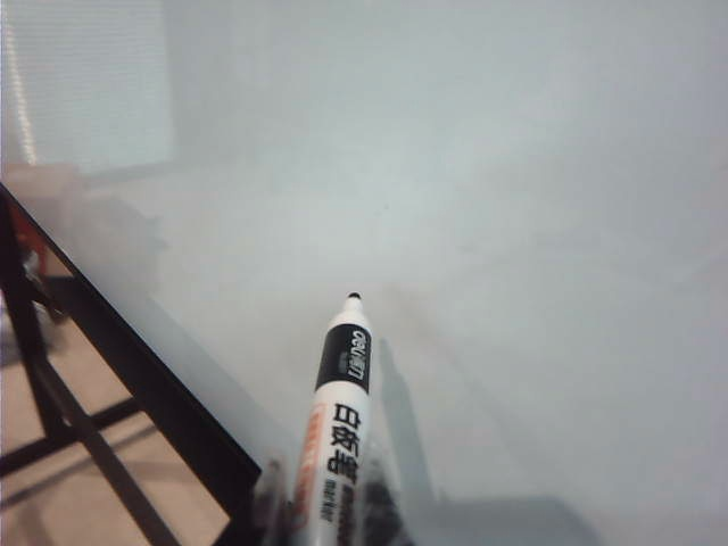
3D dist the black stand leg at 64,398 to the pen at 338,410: 1.08 meters
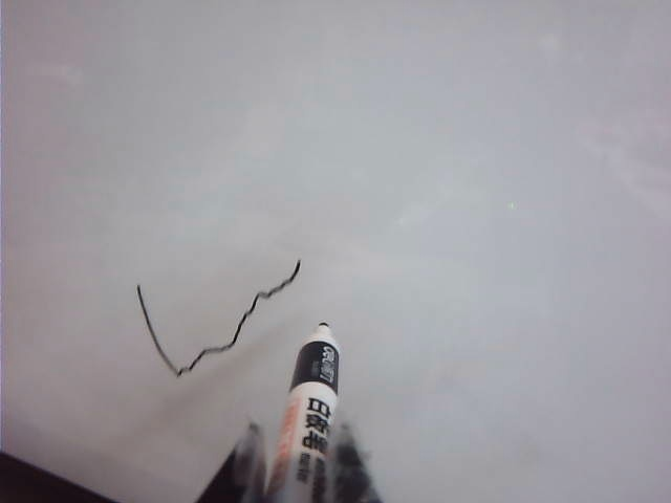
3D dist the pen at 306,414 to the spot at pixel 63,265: 0.28 meters
